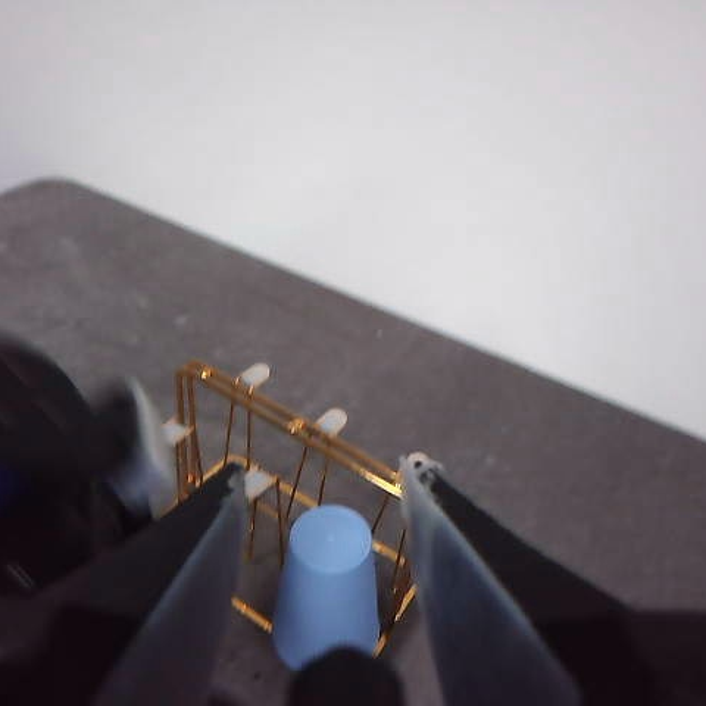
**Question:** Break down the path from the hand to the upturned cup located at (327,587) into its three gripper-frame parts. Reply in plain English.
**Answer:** About 0.3 in to the left, 9.0 in down and 9.6 in forward.

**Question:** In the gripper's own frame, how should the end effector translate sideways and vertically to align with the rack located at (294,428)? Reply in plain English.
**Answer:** In the gripper's frame, pointing the fingers straight at the rack located at (294,428) calls for a shift of 1.2 in to the left and 6.2 in down.

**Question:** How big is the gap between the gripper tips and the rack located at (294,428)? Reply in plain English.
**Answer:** About 14.4 in.

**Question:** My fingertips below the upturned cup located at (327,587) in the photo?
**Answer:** No.

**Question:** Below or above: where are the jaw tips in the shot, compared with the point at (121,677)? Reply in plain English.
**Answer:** In the shot, the jaw tips are above the point at (121,677).

